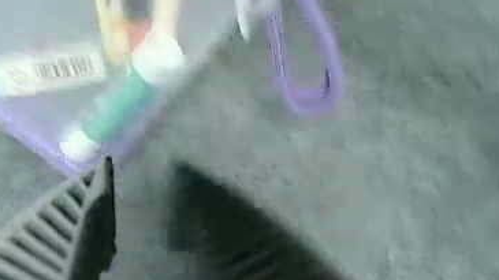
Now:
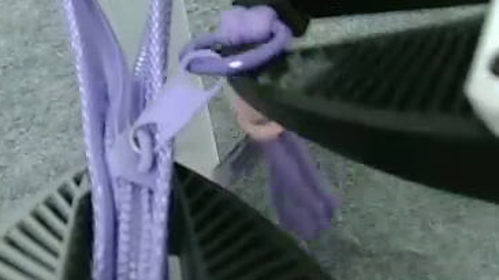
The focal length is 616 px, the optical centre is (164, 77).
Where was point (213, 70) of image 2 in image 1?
moved
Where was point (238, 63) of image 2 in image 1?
moved
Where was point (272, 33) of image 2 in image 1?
moved
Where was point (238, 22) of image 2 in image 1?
moved
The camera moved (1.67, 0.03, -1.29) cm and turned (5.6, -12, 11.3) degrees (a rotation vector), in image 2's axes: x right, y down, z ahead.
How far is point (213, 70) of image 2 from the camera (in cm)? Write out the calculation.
In image 1: it moved, so can't triangulate
Depth ≈ 14.1 cm
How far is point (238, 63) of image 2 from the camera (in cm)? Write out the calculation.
In image 1: it moved, so can't triangulate
Depth ≈ 13.9 cm
